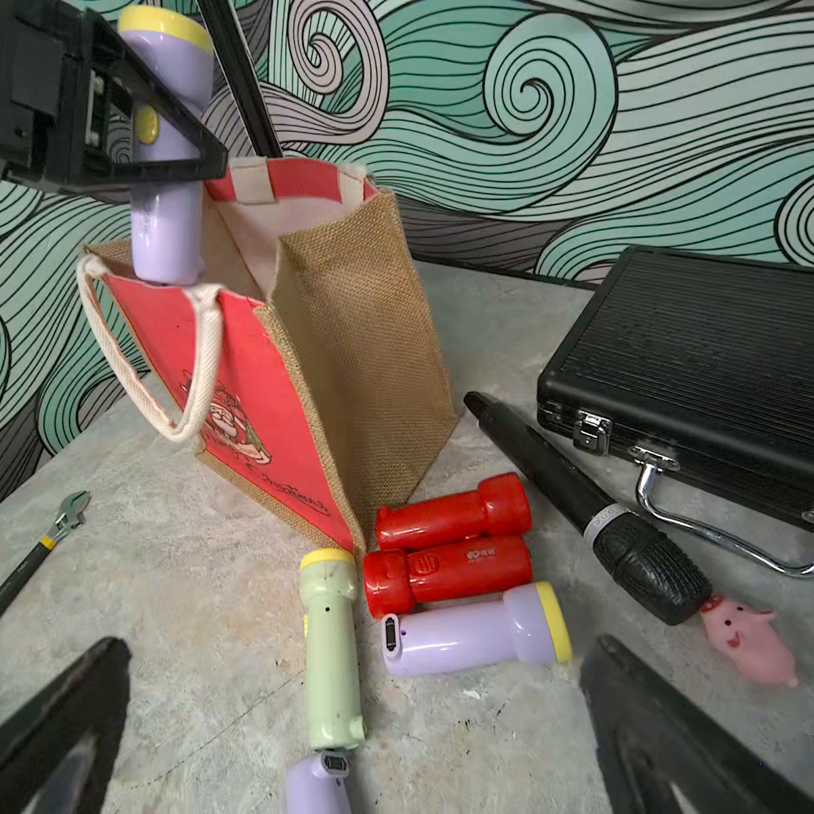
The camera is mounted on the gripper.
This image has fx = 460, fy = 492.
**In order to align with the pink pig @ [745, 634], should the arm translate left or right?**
right

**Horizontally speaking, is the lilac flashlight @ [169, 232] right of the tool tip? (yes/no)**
no

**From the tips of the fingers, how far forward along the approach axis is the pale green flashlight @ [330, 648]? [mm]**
160 mm

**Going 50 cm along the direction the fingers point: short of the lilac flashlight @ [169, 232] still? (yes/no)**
no

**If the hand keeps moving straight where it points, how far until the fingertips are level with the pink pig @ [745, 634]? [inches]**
5 in

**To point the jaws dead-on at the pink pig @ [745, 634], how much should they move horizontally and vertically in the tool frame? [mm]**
right 234 mm and down 146 mm

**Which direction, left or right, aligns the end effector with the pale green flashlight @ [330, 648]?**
left

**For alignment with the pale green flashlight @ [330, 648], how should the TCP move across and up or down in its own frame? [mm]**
left 13 mm and down 208 mm

